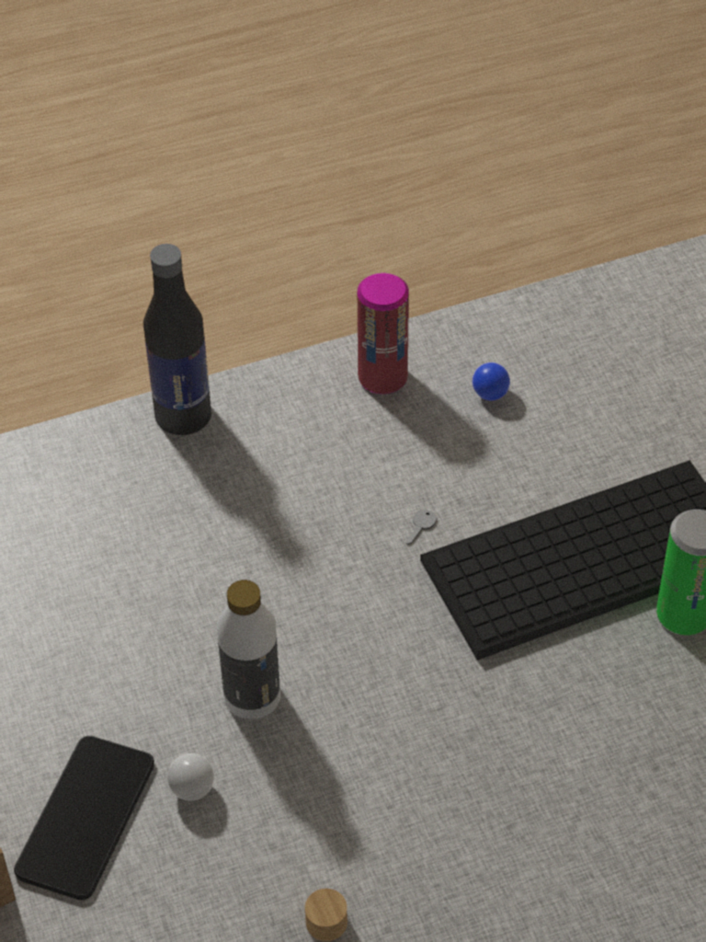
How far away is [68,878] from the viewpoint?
71.22 inches

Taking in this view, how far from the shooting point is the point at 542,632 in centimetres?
197.1

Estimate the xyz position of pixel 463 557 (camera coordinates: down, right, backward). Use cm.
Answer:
(8.4, 10.8, -202.0)

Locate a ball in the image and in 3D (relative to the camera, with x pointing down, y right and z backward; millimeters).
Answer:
(491, 381), at (-93, 143, -2143)

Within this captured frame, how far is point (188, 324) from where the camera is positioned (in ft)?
6.684

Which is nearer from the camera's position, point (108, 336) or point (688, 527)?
point (688, 527)

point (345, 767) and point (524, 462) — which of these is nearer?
point (345, 767)

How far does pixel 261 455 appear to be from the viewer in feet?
6.980

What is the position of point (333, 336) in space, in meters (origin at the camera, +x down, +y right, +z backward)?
(-0.229, -0.034, -3.519)

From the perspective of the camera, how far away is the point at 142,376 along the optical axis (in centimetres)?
346.4

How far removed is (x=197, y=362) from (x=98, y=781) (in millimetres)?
446

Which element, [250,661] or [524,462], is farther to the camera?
[524,462]

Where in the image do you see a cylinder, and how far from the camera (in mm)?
[325,914], 1763 mm

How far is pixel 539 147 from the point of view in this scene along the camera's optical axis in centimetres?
382.1

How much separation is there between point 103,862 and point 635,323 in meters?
0.842

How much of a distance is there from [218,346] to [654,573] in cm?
161.7

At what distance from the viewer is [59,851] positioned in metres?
1.826

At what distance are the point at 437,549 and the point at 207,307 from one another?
5.288 feet

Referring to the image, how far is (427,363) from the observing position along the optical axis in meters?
2.207
